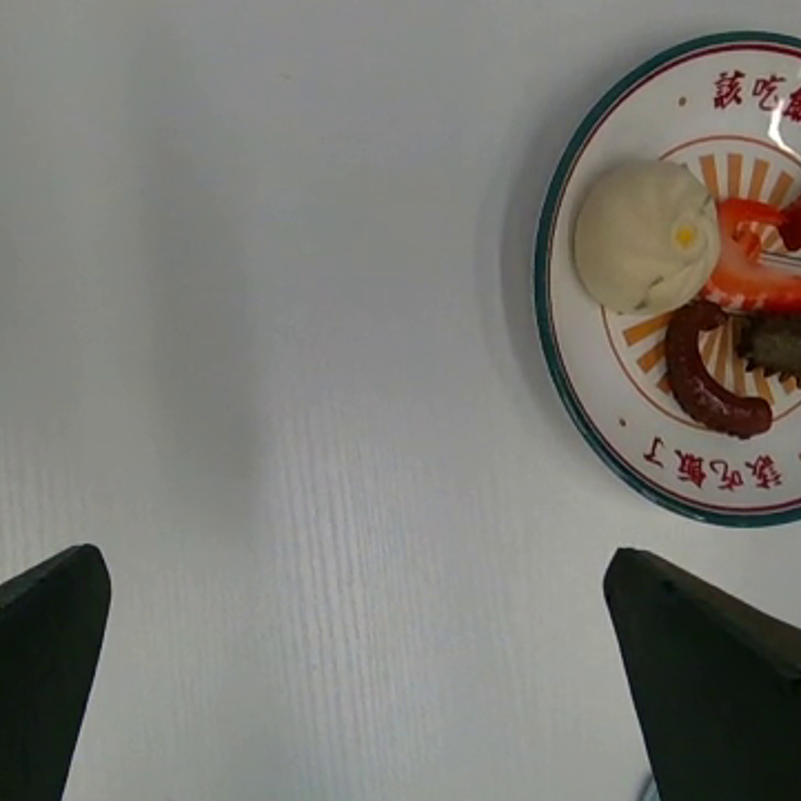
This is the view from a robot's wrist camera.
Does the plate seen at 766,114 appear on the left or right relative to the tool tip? Right.
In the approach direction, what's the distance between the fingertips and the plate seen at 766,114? About 262 mm.
